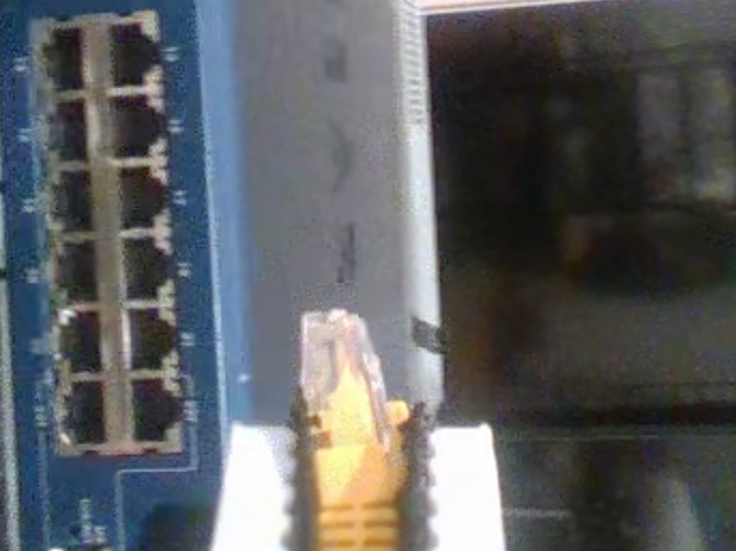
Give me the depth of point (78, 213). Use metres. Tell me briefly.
I'd estimate 0.266 m.
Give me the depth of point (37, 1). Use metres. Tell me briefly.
I'd estimate 0.262 m.
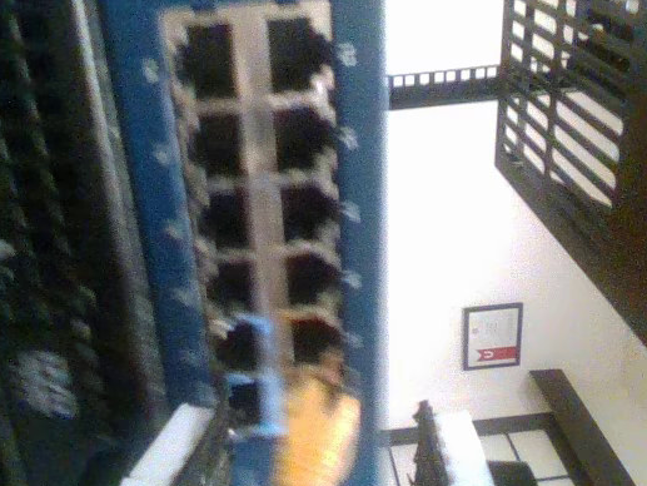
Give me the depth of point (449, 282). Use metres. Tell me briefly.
I'd estimate 5.397 m.
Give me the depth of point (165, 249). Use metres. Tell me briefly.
I'd estimate 0.138 m.
